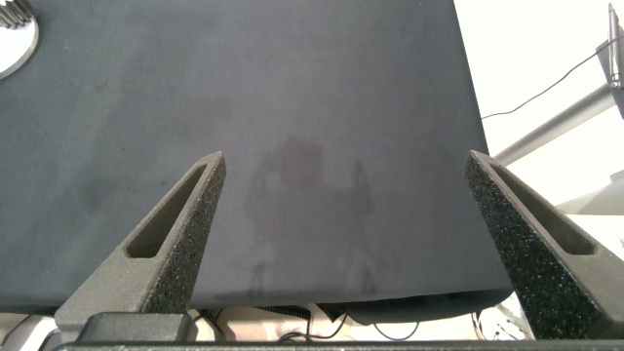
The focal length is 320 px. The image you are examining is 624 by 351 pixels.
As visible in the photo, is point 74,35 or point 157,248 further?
point 74,35

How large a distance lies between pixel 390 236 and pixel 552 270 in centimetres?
25.4

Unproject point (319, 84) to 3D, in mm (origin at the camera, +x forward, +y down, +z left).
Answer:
(381, -110, -3)

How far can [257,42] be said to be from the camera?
1.293ft

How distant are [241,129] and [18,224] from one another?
22.4 centimetres

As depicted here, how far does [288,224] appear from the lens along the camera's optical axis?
320mm

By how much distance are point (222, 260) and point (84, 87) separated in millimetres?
250

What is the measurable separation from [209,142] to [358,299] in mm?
222

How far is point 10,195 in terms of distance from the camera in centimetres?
29.9

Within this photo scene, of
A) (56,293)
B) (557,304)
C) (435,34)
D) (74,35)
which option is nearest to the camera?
(557,304)

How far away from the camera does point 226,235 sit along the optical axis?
0.309m

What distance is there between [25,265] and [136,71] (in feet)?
0.727

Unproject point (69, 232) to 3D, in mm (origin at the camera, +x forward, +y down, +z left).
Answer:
(294, 53, 231)

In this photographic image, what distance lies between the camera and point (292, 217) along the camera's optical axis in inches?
12.69

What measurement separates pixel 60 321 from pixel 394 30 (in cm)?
45.2

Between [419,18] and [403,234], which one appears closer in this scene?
[403,234]

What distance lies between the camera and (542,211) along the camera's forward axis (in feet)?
0.302

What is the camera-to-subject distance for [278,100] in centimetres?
36.8

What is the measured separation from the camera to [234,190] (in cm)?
32.5

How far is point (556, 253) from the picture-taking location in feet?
0.251

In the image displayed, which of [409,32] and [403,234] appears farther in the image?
[409,32]

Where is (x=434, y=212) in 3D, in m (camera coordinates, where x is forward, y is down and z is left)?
(0.341, 0.039, -0.127)

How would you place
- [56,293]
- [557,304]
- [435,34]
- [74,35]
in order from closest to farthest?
[557,304] < [56,293] < [74,35] < [435,34]
